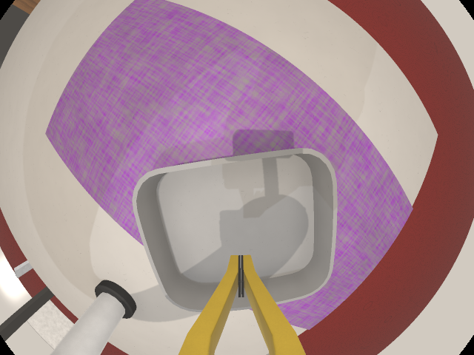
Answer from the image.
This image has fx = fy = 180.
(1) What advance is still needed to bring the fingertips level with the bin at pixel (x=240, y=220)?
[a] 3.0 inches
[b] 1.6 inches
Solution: [a] 3.0 inches
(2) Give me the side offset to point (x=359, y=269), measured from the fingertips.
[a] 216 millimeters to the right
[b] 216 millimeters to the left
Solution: [a] 216 millimeters to the right
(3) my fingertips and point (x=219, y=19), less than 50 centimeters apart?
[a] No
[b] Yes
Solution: [b] Yes
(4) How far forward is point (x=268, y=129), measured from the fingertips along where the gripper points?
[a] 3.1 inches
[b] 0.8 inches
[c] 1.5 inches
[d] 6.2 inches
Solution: [a] 3.1 inches
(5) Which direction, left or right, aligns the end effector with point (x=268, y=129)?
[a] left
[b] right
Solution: [b] right
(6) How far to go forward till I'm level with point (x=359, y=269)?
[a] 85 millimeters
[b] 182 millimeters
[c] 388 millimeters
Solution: [a] 85 millimeters
